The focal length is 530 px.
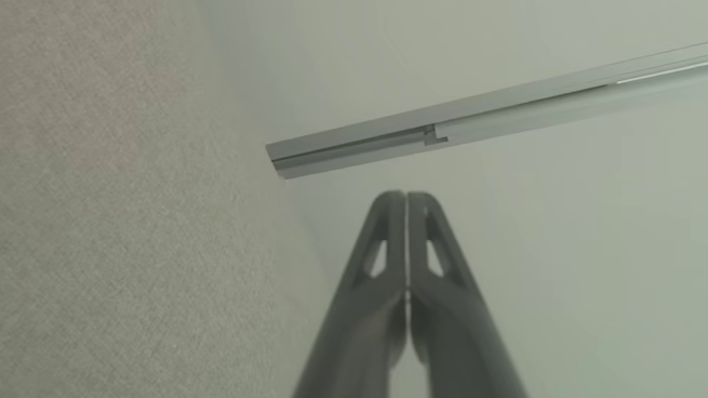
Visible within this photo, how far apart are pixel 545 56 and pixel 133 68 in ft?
1.585

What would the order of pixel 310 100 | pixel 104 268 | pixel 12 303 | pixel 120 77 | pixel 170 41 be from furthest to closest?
1. pixel 310 100
2. pixel 170 41
3. pixel 120 77
4. pixel 104 268
5. pixel 12 303

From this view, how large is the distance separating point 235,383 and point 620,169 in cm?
57.3

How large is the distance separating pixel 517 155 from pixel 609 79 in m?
0.150

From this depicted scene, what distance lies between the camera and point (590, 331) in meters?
0.865

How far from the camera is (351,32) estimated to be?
2.032 ft

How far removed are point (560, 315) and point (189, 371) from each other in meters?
0.719

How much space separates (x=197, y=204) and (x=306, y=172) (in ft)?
1.449

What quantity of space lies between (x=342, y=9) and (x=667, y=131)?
1.451 ft

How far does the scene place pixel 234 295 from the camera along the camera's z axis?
33.0cm

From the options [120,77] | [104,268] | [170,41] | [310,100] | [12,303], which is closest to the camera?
[12,303]

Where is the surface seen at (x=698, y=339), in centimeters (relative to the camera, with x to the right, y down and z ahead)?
(55.5, 22.9, 82.6)

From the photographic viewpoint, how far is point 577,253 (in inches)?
30.33

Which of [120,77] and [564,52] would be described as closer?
[120,77]

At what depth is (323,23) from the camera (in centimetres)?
61.9

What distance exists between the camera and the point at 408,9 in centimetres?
59.2

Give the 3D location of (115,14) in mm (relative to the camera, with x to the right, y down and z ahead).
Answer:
(-119, -92, 267)

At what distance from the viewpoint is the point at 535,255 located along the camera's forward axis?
78.5cm

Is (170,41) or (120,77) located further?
(170,41)

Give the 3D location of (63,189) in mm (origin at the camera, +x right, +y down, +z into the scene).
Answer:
(-112, -4, 217)

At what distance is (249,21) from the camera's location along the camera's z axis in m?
0.630

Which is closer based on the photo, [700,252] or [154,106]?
[154,106]

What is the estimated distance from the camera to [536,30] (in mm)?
582
